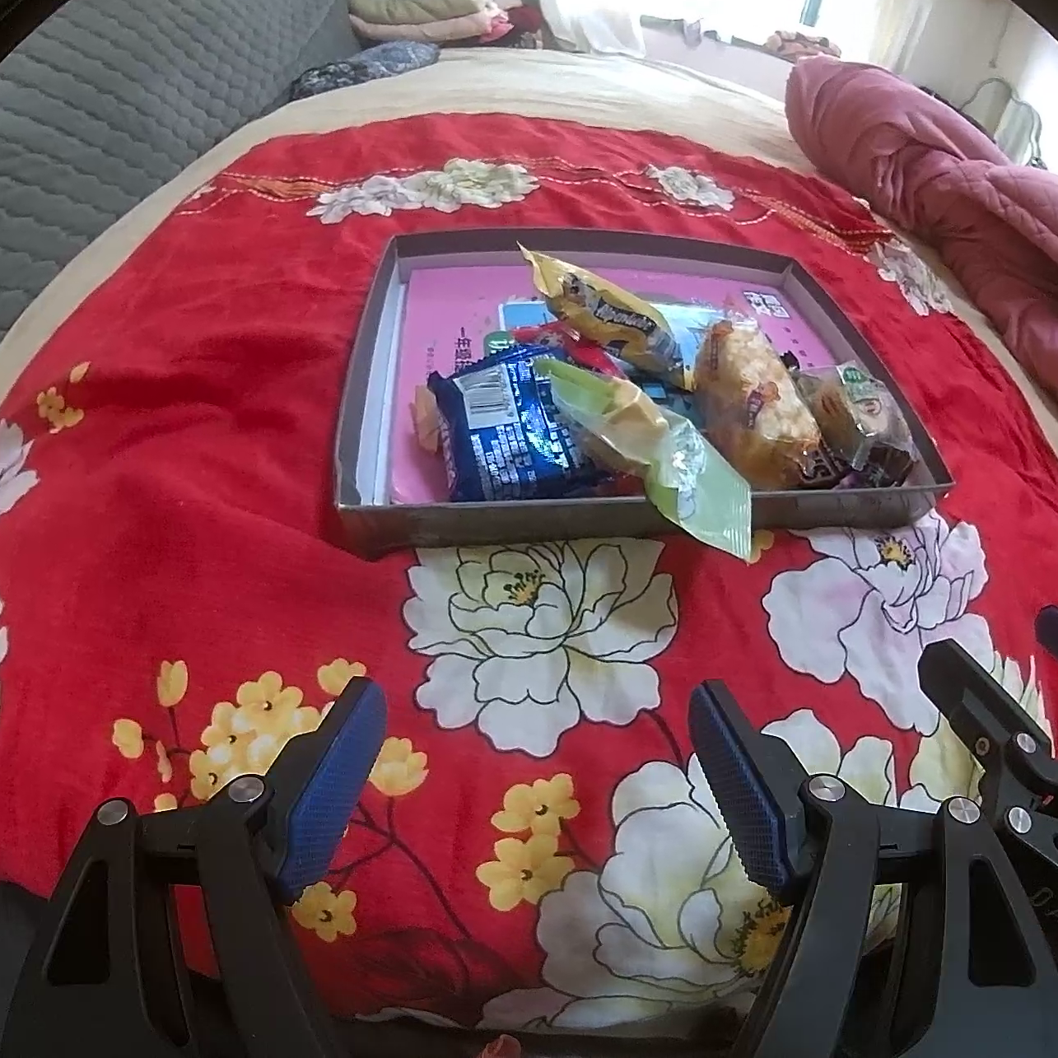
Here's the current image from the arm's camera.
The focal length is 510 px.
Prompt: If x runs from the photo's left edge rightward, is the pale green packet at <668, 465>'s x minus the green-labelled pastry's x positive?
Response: no

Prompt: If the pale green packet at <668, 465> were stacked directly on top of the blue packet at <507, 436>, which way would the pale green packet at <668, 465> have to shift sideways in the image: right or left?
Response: left

